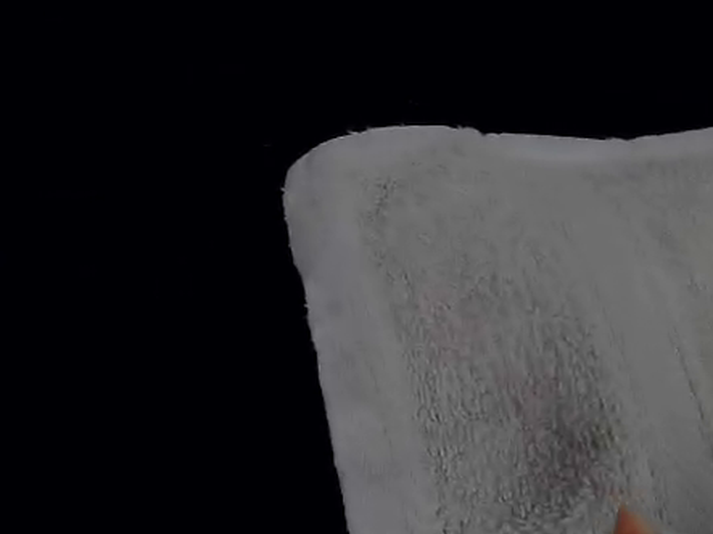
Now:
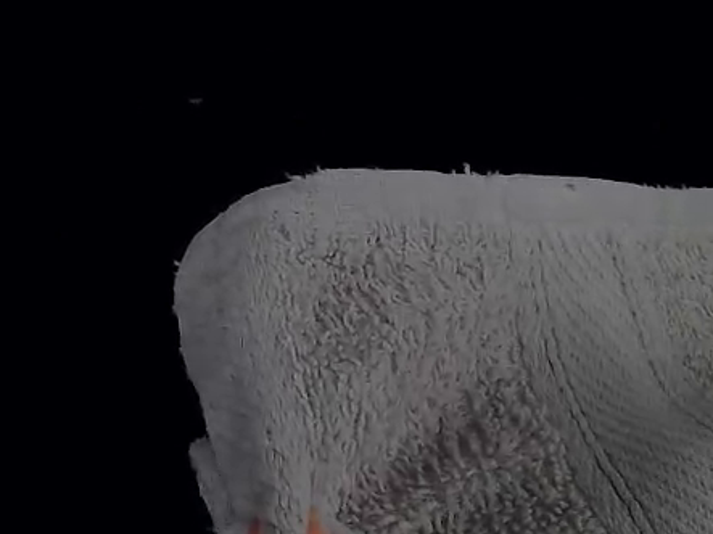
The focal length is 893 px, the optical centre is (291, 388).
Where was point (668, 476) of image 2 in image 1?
out of view
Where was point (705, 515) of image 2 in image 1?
out of view
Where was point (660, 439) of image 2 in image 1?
out of view
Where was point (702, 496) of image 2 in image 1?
out of view
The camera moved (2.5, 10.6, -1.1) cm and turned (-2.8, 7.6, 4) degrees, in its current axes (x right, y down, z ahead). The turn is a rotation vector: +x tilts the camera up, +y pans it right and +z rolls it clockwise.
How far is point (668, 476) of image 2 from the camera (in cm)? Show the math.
In image 1: out of view, so can't triangulate
Depth: about 15.0 cm
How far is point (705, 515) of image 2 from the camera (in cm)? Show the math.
In image 1: out of view, so can't triangulate
Depth: about 14.9 cm
